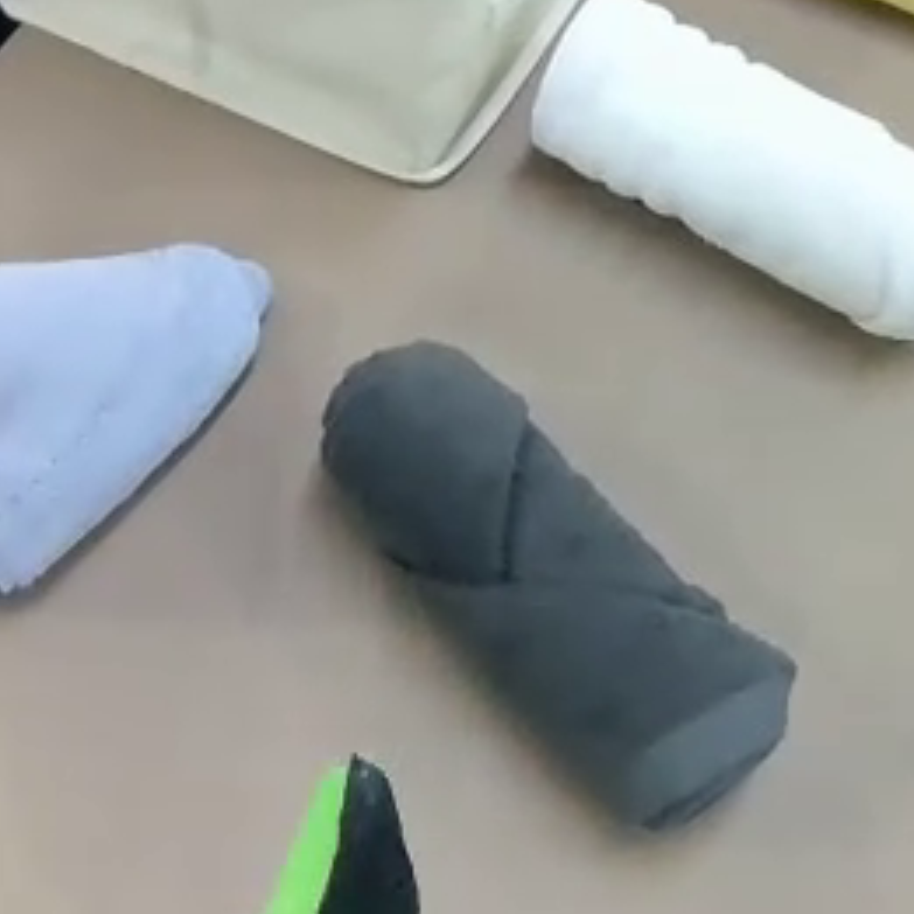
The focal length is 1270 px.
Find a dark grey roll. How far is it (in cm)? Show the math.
Location: (551, 579)
Opposite edges: (342, 379), (743, 780)
Size in the image = sqrt((743 - 342)**2 + (780 - 379)**2) = 567 px
Real size ~ 20.8 cm
Distance = focal length * real size / size in the image = 1270 * 20.8 / 567 = 46.6 cm
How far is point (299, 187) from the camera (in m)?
0.576
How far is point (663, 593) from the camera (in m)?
0.442
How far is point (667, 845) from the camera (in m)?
0.472
